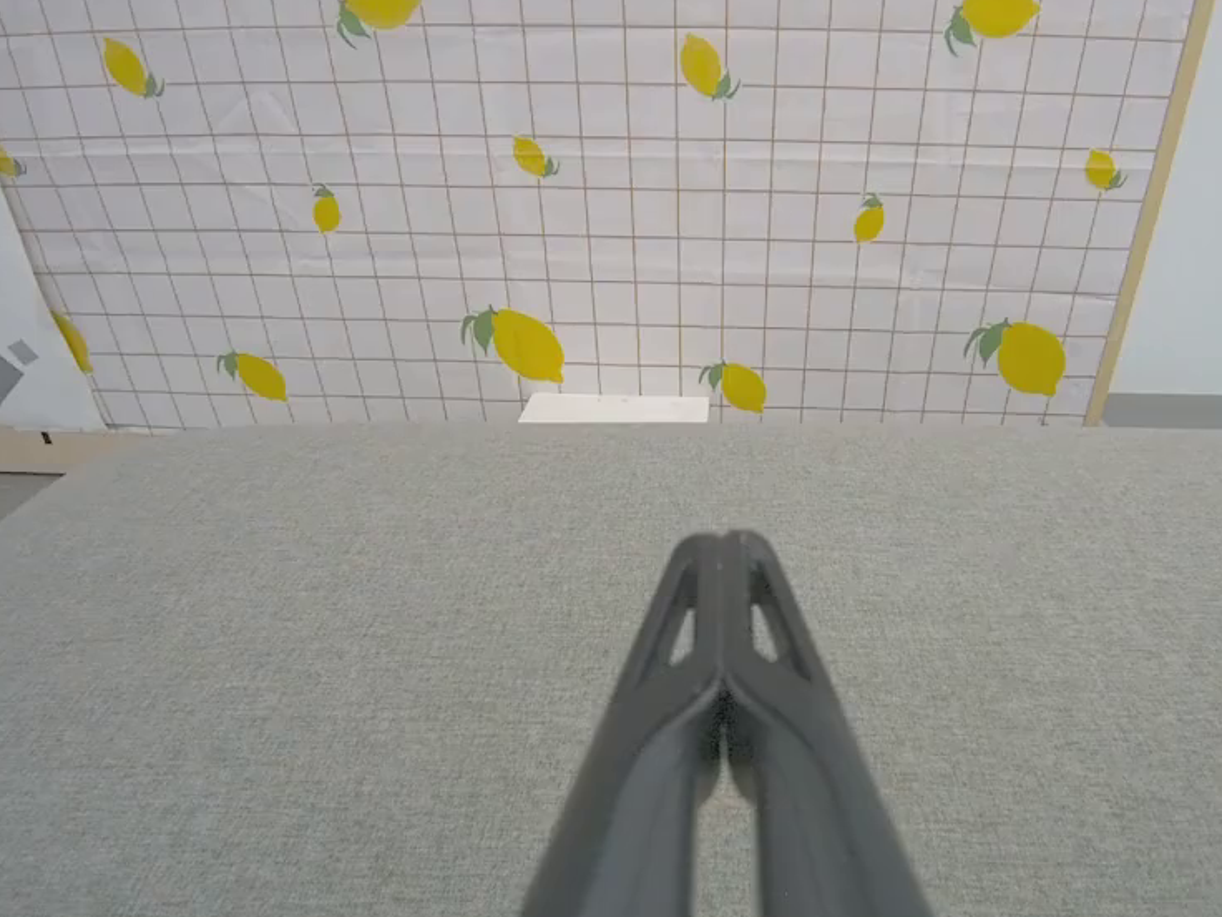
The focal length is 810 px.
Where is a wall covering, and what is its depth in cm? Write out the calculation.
Position in the image: (427, 175)
Edges: (3, 181), (1147, 176)
Apparent size = sqrt((1147 - 3)**2 + (181 - 176)**2) = 1144 px
Physical size ~ 122.3 cm
Depth = focal length * physical size / apparent size = 810 * 122.3 / 1144 = 86.6 cm
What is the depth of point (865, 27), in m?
0.760
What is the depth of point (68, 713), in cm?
27.2
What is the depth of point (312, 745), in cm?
25.7
